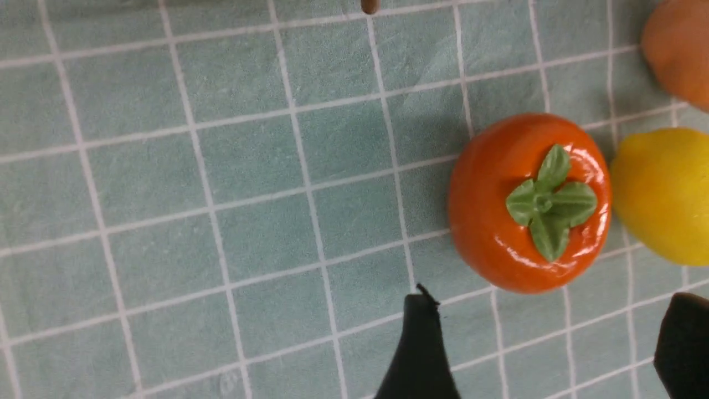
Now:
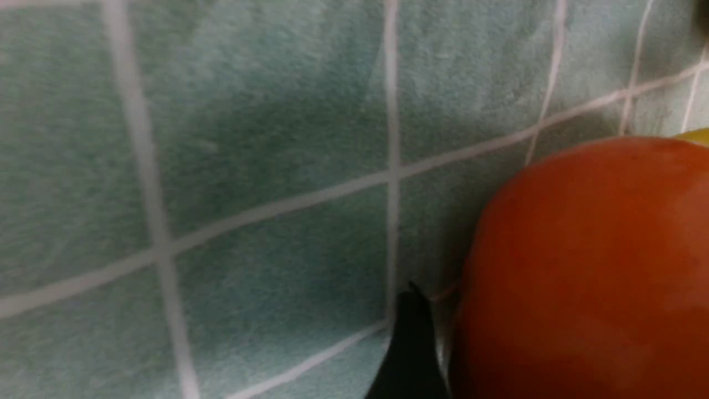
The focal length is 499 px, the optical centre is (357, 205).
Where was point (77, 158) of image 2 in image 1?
[339, 145]
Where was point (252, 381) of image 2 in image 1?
[395, 240]
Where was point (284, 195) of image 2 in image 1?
[402, 162]
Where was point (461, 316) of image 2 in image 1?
on the gripper
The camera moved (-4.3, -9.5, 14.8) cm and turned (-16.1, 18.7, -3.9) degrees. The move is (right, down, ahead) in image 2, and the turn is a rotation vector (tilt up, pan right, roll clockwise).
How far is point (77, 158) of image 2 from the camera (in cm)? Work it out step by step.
Same point in image 1: (339, 145)
Lens distortion: small
With the camera's turn undone = (339, 145) rotated by (16.1, -18.7, 3.9) degrees = (168, -25)
Shift in y = -25 − 158 = -183 px
Pixels from centre = -25 − 205 = -230 px
Depth = (focal length × move down − pixels from centre × move ahead) ÷ shift = (499 × (-9.5) − (-230) × 14.8) ÷ (-183) = (-4740.5 − (-3404)) ÷ (-183) = -1336.5 ÷ (-183) = 7.3 cm
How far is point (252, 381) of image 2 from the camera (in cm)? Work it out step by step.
Same point in image 1: (395, 240)
Lens distortion: small
With the camera's turn undone = (395, 240) rotated by (16.1, -18.7, 3.9) degrees = (230, 93)
Shift in y = 93 − 381 = -288 px
Pixels from centre = 93 − 205 = -112 px
Depth = (focal length × move down − pixels from centre × move ahead) ÷ shift = (499 × (-9.5) − (-112) × 14.8) ÷ (-288) = (-4740.5 − (-1657.6)) ÷ (-288) = -3082.9 ÷ (-288) = 10.7 cm
